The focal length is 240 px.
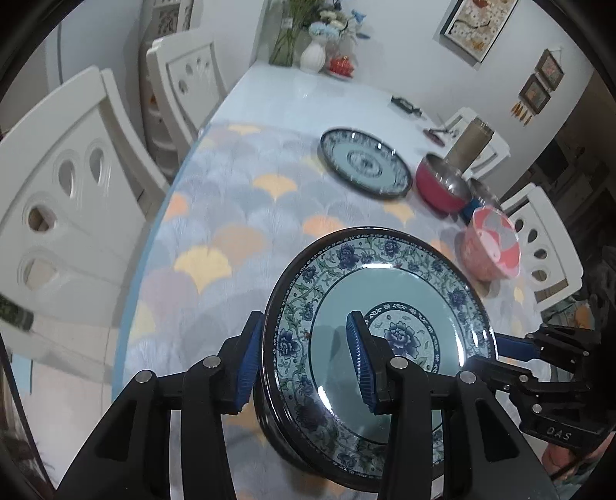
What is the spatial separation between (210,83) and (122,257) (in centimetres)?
55.1

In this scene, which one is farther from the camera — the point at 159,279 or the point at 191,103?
the point at 191,103

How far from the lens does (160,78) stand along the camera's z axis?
0.28 meters

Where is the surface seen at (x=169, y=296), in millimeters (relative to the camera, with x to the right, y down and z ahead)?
(-123, 36, 188)

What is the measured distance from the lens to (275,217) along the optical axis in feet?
0.88

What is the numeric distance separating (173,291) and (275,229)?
0.13 meters

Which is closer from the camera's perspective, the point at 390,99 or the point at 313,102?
the point at 313,102

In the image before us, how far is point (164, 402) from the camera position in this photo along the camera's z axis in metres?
0.06

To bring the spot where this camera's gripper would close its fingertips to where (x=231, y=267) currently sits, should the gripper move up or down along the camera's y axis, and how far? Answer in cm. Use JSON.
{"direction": "up", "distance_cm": 2.5}

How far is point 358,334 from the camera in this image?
97 millimetres

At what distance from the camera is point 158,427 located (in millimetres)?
49

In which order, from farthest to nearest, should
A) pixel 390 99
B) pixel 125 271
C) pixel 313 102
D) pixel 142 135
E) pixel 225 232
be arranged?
1. pixel 142 135
2. pixel 390 99
3. pixel 313 102
4. pixel 125 271
5. pixel 225 232

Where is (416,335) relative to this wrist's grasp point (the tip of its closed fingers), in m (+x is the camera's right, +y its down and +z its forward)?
(0.077, 0.019, 0.014)

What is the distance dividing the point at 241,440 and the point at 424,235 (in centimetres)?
35.0

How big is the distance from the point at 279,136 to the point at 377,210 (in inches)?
8.03

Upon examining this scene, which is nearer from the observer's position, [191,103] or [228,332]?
[228,332]

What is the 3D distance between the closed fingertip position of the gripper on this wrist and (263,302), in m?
0.09

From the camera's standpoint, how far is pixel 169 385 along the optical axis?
0.07 meters

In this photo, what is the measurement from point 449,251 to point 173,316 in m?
0.39

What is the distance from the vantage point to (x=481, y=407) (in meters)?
0.05

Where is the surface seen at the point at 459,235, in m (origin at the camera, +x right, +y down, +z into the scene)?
(0.282, -0.039, 0.366)

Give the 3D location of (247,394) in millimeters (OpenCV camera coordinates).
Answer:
(-21, 51, 75)

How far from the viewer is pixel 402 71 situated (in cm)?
73.4

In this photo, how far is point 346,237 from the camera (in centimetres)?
15.4

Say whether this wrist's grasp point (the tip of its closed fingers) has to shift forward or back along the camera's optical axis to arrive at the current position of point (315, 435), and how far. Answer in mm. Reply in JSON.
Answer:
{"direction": "back", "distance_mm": 36}

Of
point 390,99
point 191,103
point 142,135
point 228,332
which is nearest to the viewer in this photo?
point 228,332

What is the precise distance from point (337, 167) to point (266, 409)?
32.1cm
